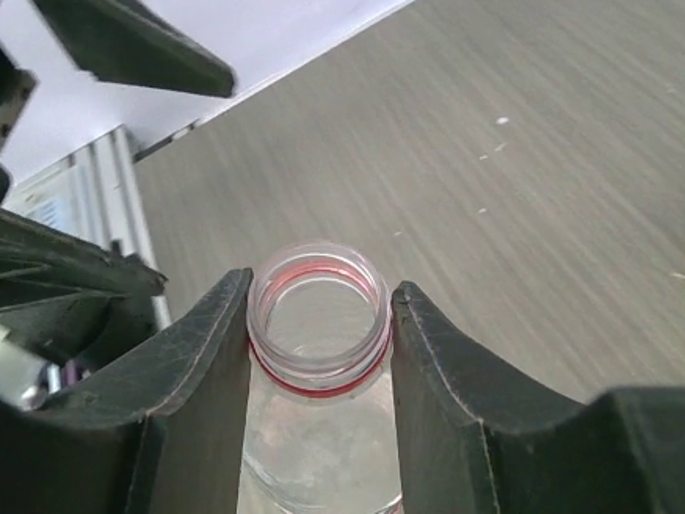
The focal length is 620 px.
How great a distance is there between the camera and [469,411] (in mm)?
72

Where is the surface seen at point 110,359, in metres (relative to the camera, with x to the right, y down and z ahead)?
(-0.188, 0.083, 0.499)

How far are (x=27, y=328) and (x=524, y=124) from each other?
429 millimetres

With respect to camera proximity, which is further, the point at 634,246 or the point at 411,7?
the point at 411,7

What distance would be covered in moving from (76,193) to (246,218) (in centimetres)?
23.6

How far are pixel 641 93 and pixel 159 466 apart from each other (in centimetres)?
54.2

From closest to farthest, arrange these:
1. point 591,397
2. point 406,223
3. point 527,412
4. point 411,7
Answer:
point 527,412 < point 591,397 < point 406,223 < point 411,7

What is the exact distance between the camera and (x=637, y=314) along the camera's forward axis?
422 millimetres

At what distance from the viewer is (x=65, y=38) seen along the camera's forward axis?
0.816 ft

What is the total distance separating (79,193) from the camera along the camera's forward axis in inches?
27.03

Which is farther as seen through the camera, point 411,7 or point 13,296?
point 411,7

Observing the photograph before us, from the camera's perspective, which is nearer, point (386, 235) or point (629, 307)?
point (629, 307)

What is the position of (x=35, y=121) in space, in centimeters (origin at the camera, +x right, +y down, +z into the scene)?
(-35.2, -15.5, 68.4)

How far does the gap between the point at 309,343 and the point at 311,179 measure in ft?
1.529

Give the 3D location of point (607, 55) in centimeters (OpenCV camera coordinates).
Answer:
(23.8, -18.1, 54.2)

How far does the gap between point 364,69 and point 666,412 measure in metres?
0.641

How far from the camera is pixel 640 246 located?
44.4 centimetres

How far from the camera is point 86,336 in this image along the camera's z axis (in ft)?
1.520

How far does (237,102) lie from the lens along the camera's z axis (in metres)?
0.684

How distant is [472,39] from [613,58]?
0.138m

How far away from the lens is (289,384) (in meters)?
0.127

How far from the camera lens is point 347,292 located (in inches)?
5.19

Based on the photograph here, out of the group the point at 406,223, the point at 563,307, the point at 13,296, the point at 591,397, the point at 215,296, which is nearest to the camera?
the point at 215,296
